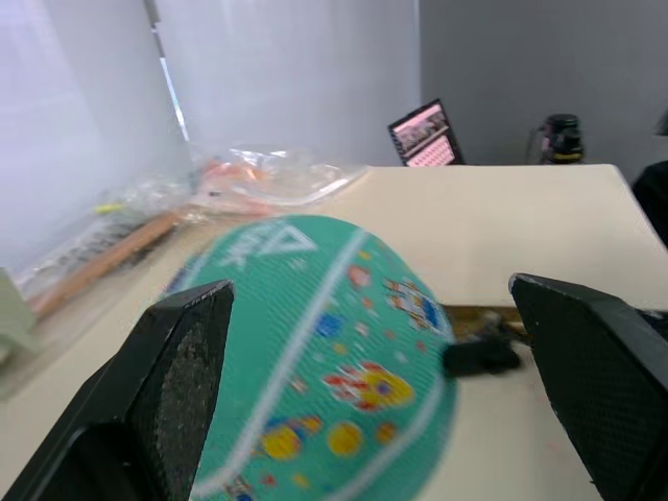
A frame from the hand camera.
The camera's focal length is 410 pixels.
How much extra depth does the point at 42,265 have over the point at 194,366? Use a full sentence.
Behind the point at 194,366, at a greater camera distance, sits the point at 42,265, by 55.2 cm.
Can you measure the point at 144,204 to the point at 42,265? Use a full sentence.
The straight-line distance between the point at 144,204 and the point at 42,265 is 18.9 cm.
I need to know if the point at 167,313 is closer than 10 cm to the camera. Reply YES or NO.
YES
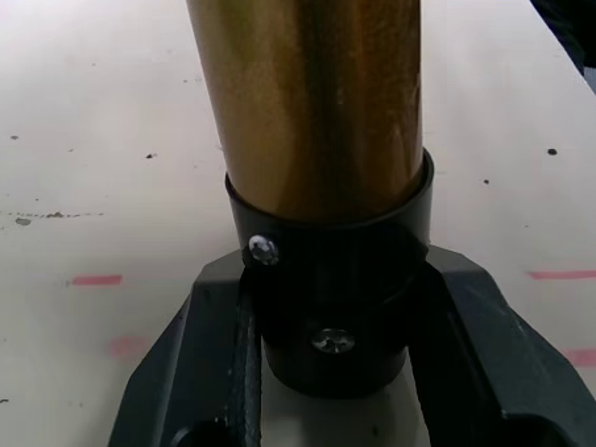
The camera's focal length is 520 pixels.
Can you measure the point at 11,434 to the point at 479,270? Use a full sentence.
The straight-line distance between the point at 11,434 and the point at 479,270 is 8.5 cm.
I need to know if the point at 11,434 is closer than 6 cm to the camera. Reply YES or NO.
NO
